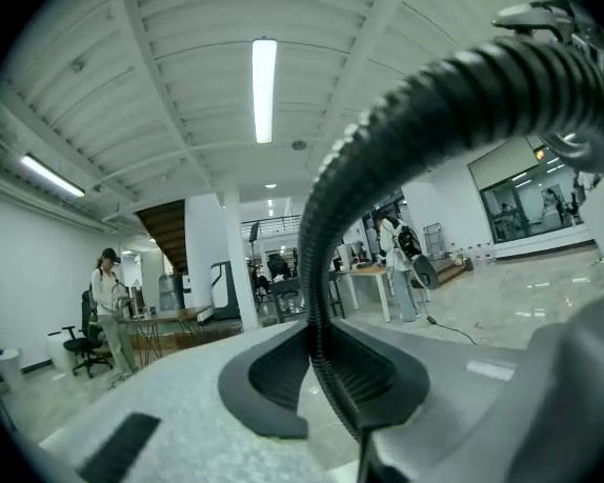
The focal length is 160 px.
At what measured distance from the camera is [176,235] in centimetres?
328.4

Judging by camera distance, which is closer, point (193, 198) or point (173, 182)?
point (173, 182)

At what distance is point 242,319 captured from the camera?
2213 millimetres

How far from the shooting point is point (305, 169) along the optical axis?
290.9 centimetres

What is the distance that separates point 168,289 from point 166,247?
107.9 centimetres

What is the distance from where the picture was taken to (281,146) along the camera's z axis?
2.310 m

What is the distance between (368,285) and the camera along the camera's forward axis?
3.470 m

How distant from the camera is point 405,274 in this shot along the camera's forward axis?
1768 millimetres

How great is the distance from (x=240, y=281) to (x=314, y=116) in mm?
2576

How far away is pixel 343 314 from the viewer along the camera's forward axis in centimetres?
223.8

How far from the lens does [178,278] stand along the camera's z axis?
3098 mm

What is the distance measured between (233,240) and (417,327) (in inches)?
111.68

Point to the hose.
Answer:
(416, 124)

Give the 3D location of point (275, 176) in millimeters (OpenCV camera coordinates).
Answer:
(-498, -1192, 2790)

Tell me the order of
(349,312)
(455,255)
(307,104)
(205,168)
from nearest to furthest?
(307,104) < (205,168) < (349,312) < (455,255)

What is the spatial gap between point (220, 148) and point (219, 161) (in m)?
0.294

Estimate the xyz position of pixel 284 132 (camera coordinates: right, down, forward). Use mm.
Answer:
(-267, -1556, 2016)

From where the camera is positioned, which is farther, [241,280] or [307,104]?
[241,280]
